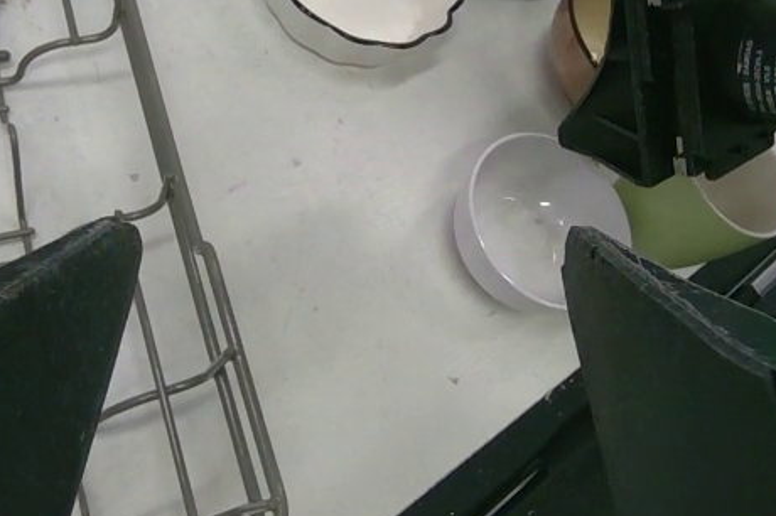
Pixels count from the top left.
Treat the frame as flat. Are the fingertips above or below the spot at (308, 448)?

above

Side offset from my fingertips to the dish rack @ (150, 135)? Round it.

left 5 in

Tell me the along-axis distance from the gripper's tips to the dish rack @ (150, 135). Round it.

7 in

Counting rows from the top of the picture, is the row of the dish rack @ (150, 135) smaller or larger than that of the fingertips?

smaller

